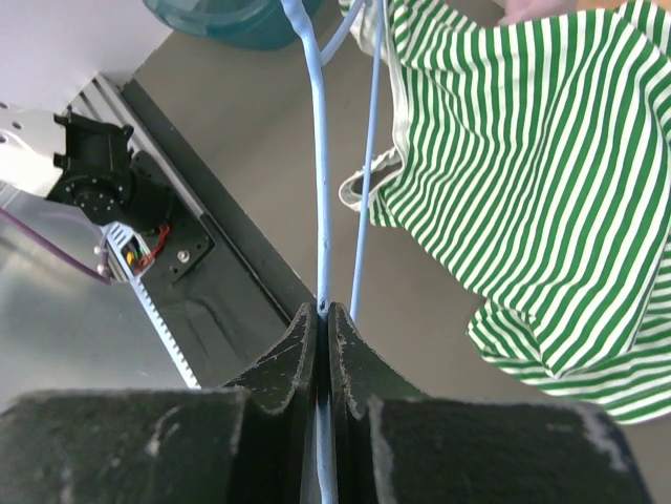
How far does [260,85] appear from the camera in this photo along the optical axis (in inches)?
20.16

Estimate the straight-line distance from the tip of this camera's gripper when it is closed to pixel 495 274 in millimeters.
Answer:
198

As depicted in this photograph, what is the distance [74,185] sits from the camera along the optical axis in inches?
15.00

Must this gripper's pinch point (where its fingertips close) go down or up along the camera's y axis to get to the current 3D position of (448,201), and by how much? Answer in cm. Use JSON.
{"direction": "up", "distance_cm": 6.5}

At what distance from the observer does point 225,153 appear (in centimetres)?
50.6

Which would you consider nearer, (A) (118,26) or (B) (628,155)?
(B) (628,155)

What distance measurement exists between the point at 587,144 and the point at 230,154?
38.3cm

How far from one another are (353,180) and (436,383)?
0.209 meters

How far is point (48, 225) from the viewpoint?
0.604m

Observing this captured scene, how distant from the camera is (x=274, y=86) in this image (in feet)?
1.649

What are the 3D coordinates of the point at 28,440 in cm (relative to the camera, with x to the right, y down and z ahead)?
(-2.3, 1.4, 3.1)

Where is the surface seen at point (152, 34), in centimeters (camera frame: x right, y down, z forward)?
(-29.7, -35.9, 66.0)

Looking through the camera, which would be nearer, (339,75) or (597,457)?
(597,457)

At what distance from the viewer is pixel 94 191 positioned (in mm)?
389

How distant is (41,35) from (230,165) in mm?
361

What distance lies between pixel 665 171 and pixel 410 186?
0.175 metres

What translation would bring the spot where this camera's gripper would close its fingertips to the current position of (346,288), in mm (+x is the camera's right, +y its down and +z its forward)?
(15, 12, 254)

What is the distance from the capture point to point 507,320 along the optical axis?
1.039ft

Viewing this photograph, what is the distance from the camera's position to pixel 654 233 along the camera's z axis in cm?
24.1

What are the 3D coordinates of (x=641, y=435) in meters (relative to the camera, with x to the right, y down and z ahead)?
(0.218, 0.128, 0.290)

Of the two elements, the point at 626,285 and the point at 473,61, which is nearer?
the point at 626,285

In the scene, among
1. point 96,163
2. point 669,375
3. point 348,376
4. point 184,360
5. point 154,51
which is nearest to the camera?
point 348,376

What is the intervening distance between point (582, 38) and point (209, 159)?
40.8 centimetres

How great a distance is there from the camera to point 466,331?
351 millimetres

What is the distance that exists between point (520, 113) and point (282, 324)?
0.926 ft

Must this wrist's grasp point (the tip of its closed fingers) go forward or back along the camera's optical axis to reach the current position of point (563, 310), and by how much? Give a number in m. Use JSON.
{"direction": "forward", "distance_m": 0.119}

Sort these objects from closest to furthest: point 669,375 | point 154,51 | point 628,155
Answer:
point 628,155, point 669,375, point 154,51
